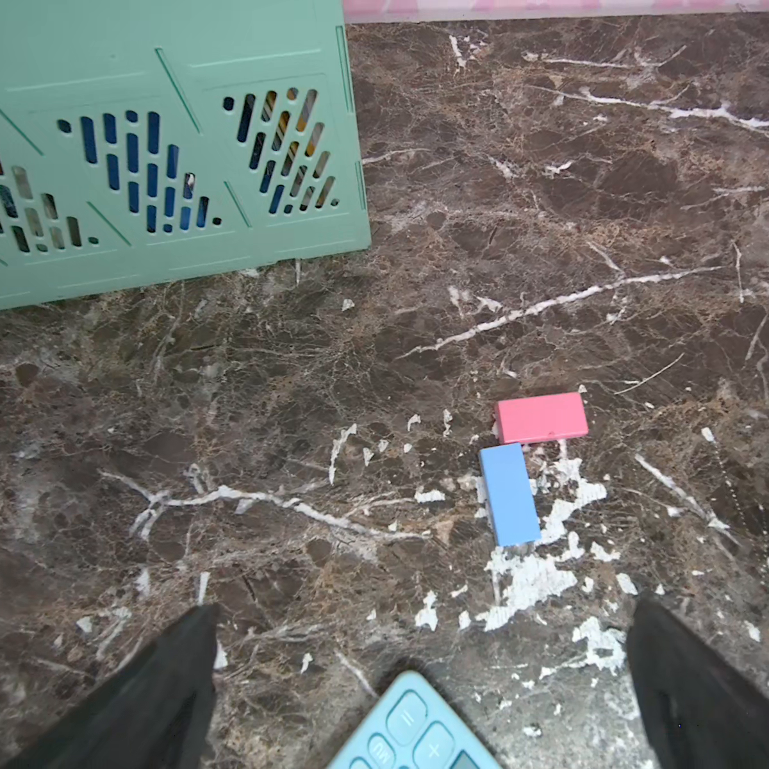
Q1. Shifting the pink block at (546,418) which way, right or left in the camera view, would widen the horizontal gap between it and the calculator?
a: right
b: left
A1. a

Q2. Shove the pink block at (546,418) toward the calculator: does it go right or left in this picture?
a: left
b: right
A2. a

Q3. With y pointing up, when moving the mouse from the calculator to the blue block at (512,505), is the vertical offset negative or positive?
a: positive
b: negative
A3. a

